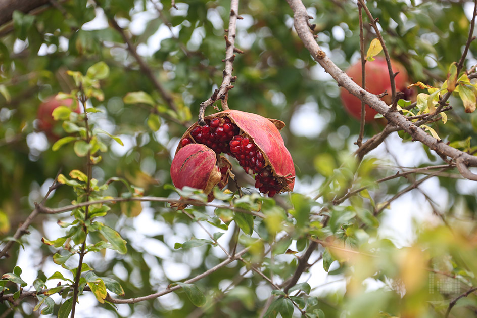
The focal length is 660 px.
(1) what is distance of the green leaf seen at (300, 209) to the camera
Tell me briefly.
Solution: Roughly 45.7 cm from the viewpoint.
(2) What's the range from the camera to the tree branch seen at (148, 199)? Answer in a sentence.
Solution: I'd say 48.1 cm.
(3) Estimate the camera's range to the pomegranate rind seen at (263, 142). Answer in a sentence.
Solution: I'd estimate 55.5 cm.
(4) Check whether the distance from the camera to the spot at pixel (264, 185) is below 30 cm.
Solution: no
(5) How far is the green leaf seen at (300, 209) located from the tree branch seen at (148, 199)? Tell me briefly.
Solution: About 11.1 cm apart.
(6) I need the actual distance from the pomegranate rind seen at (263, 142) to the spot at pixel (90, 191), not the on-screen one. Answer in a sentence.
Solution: I get 17.8 cm.
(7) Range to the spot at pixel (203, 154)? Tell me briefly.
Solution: Looks like 55.3 cm.
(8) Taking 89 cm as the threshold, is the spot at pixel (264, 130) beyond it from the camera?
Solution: no
